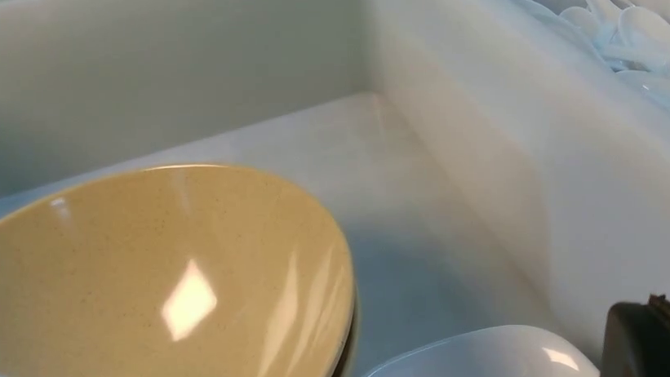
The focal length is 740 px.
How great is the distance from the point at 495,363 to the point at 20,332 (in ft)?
0.778

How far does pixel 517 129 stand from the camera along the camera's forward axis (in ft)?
1.304

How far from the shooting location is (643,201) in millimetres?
299

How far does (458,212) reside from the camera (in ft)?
1.623

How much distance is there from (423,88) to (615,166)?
233mm

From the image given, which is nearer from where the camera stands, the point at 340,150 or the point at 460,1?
the point at 460,1

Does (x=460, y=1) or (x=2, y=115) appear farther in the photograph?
(x=2, y=115)

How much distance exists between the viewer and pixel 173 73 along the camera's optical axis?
584mm

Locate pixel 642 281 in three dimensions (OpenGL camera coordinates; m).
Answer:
(0.135, -0.041, -0.316)

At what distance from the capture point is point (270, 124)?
24.64 inches

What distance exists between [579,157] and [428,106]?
0.655 ft

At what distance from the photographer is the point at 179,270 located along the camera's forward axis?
1.340 ft

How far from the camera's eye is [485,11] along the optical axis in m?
0.404

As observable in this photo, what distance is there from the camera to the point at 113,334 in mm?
402

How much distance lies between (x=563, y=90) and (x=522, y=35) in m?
0.048

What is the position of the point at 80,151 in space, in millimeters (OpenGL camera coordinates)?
(-199, 30, -598)

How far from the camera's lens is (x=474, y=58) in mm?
429

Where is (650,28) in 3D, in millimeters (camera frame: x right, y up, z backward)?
(269, 137, -610)

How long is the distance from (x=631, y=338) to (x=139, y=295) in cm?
34.1

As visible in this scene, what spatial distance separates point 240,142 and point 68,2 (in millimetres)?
164

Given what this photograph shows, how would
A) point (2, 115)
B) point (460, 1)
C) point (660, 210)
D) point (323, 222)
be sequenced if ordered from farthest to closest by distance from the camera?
point (2, 115) → point (460, 1) → point (323, 222) → point (660, 210)

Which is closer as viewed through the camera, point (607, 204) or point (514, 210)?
point (607, 204)

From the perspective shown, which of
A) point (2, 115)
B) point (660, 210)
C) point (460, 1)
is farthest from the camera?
point (2, 115)
